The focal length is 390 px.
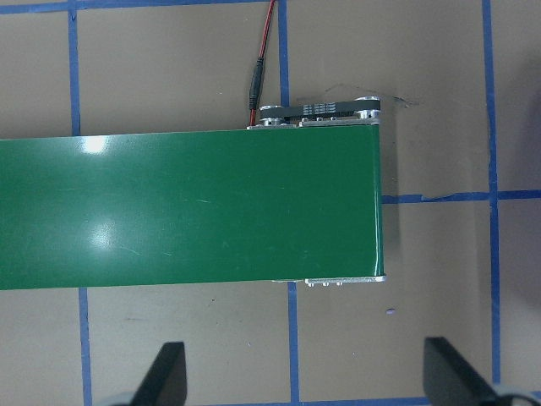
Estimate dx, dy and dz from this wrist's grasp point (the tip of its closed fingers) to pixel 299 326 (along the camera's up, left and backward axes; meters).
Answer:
(-0.087, -0.017, -0.295)

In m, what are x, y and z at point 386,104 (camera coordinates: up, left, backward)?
(0.110, -0.128, -0.449)

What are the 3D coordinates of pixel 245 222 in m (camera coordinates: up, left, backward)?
(-0.022, 0.029, -0.383)

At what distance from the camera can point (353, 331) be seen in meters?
0.456

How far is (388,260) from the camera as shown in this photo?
45.4 centimetres

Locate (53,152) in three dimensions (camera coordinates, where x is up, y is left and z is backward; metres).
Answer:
(0.047, 0.217, -0.381)

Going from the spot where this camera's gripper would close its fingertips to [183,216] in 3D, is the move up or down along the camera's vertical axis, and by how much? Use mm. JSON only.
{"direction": "up", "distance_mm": 44}

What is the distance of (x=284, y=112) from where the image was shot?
1.306 feet

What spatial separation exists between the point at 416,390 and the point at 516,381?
119 mm

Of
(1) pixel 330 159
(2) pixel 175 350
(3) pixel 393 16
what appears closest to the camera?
(2) pixel 175 350

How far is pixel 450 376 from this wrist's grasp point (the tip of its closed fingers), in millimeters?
58

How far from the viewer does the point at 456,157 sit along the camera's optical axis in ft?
1.479

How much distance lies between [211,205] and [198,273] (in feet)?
0.221

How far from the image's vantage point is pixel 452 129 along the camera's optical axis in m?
0.450

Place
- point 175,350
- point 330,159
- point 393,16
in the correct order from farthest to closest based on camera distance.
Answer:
point 393,16 > point 330,159 > point 175,350

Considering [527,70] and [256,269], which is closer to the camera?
[256,269]

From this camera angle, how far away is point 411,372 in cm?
45.8

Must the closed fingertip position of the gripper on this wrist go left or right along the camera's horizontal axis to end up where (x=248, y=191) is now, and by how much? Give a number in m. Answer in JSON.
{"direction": "left", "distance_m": 0.037}

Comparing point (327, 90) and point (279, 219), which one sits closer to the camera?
point (279, 219)

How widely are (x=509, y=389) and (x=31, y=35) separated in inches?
27.23

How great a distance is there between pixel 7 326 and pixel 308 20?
497 mm

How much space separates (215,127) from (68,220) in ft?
0.598

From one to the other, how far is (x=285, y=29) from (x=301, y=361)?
0.384m

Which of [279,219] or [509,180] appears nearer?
[279,219]

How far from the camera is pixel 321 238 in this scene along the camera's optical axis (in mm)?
383

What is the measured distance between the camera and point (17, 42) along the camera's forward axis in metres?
0.444

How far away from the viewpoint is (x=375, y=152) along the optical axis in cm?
38.4
